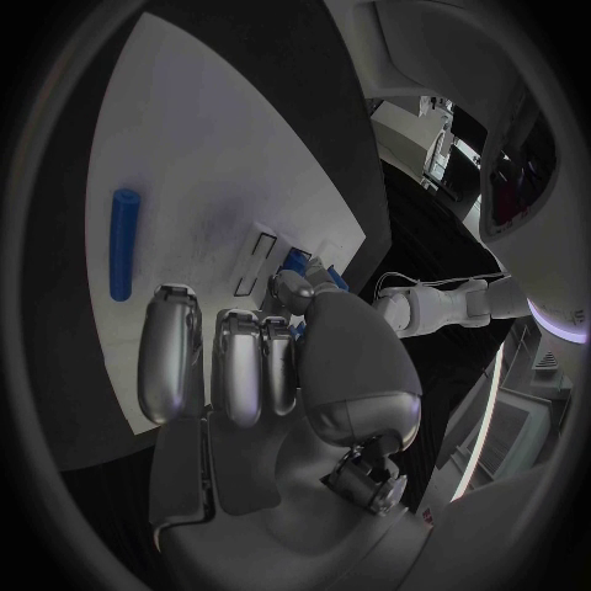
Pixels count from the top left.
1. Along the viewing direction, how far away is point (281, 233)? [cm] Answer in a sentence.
Point (281, 233) lies at roughly 15.6 cm from the camera.
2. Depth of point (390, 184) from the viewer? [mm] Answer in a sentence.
The distance from the camera to point (390, 184) is 1167 mm.
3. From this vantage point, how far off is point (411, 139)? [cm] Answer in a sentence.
Measured from the camera, point (411, 139) is 84.4 cm away.
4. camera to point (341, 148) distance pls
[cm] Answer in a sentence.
Relative to the camera, point (341, 148) sits at a depth of 14.0 cm.
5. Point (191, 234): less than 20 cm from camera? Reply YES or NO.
YES
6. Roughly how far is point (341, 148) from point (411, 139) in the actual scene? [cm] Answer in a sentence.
Point (341, 148) and point (411, 139) are 138.6 cm apart.
